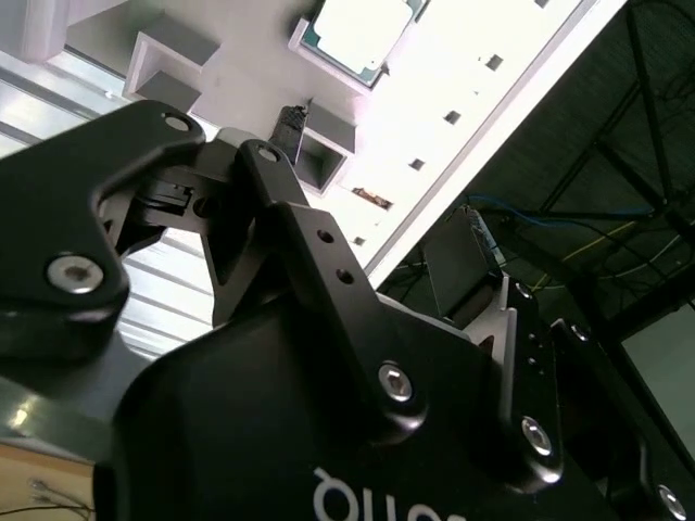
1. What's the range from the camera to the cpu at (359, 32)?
It's about 0.231 metres away.
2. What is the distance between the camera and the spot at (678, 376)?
Around 1.023 metres.
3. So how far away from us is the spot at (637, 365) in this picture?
Roughly 1.115 metres.
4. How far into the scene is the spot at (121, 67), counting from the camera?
Roughly 0.260 metres.
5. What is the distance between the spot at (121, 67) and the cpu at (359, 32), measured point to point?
Around 0.148 metres.
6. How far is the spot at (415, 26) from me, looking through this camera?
Depth: 0.238 metres.
